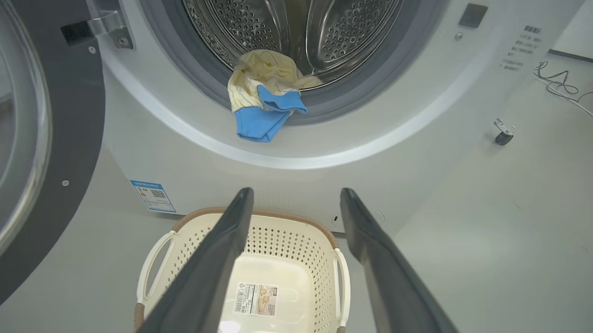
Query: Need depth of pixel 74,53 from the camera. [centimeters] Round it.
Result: 21cm or so.
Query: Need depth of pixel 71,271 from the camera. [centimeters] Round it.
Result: 44cm or so.
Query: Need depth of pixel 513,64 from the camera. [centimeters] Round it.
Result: 24cm or so.
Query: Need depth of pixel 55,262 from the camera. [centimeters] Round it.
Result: 45cm or so.
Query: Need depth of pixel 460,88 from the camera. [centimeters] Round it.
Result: 27cm or so.
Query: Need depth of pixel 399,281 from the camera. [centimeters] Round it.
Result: 6cm or so.
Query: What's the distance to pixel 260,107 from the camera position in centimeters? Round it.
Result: Its depth is about 30cm.
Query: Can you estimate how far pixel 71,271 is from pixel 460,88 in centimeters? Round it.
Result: About 75cm.
